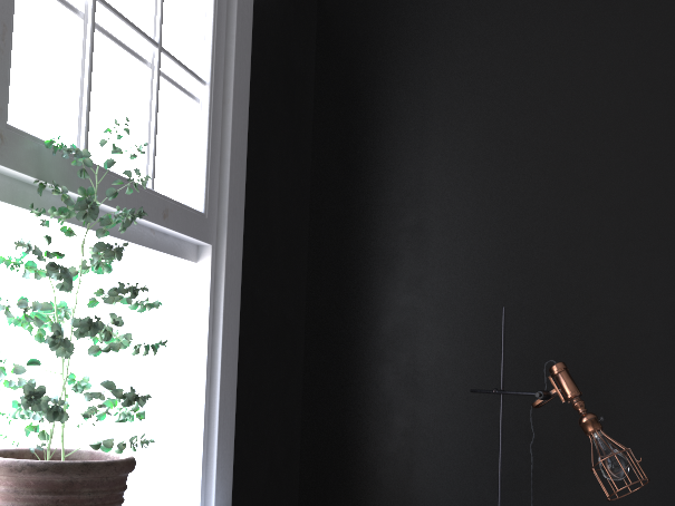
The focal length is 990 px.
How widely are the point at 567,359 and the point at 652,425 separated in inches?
18.6

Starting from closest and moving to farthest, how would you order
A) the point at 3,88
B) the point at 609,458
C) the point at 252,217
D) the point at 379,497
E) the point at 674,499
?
the point at 3,88, the point at 609,458, the point at 252,217, the point at 674,499, the point at 379,497

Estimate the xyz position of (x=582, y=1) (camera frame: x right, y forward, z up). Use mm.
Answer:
(1173, 4883, 1203)

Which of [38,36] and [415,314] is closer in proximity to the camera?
[38,36]

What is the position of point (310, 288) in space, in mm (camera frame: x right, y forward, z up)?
(-137, 5018, -179)

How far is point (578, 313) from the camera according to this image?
4.69 meters

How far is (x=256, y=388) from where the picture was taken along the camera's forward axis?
4.24 m

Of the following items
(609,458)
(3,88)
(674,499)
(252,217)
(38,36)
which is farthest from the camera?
(674,499)

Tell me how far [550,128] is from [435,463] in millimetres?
1698

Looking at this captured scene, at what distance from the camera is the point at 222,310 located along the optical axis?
3.45m

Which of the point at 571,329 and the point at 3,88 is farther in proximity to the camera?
the point at 571,329

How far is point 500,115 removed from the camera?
4.90 meters

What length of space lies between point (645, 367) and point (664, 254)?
0.52m

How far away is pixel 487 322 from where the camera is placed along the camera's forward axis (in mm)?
4790

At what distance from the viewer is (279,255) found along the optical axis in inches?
180

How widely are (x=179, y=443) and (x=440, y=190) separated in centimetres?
212

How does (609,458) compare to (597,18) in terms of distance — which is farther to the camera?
(597,18)

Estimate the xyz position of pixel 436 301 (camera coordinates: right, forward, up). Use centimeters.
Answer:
(48, 486, -24)

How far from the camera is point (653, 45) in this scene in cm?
478

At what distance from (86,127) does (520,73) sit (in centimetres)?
284

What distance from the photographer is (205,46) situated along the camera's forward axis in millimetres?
3436

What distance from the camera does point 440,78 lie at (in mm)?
4998

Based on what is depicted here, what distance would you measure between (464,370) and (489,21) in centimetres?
172
